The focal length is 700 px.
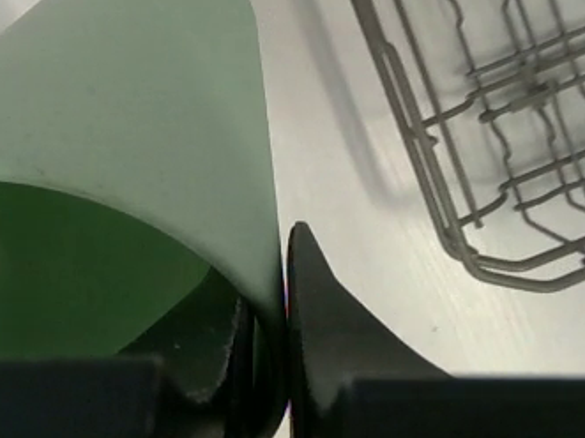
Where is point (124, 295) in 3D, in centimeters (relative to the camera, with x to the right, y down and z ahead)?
(-3.9, 1.7, 16.1)

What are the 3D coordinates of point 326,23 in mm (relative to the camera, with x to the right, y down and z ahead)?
(19, -113, 392)

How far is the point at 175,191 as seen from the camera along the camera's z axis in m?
0.101

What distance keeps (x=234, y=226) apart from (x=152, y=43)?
0.165ft

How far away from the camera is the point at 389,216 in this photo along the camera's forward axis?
16.49 inches

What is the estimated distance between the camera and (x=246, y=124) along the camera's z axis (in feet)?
0.455

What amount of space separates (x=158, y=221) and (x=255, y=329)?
0.022m

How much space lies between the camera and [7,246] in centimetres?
15.5

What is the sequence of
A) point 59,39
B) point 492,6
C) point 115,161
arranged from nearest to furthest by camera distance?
point 115,161, point 59,39, point 492,6

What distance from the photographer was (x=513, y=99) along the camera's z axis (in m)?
0.398

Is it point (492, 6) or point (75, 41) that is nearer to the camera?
point (75, 41)

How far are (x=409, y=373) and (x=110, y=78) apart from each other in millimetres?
72

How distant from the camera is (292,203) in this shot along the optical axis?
1.354 ft

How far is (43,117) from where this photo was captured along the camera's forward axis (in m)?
0.100

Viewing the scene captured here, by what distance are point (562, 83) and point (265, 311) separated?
0.351 m

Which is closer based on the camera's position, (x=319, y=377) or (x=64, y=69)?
(x=319, y=377)

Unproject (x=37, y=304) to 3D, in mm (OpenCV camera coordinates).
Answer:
(-57, 19, 155)

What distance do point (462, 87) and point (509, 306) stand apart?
139 mm

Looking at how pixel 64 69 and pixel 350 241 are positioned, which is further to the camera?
pixel 350 241

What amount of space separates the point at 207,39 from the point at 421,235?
291 mm

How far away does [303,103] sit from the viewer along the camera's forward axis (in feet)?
1.314

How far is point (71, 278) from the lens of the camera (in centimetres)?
16.1

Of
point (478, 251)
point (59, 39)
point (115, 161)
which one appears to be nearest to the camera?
point (115, 161)
